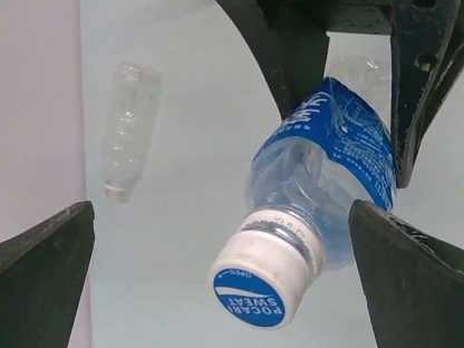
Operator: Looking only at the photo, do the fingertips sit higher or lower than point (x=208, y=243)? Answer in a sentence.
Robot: The fingertips are higher in the photo.
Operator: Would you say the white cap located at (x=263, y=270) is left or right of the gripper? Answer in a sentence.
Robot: Pretty sure it's right.
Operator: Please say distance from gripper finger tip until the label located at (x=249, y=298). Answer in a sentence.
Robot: Distance is 31 millimeters.
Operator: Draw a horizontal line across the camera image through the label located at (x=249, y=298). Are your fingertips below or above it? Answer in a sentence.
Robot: In the camera image, the fingertips are above the label located at (x=249, y=298).
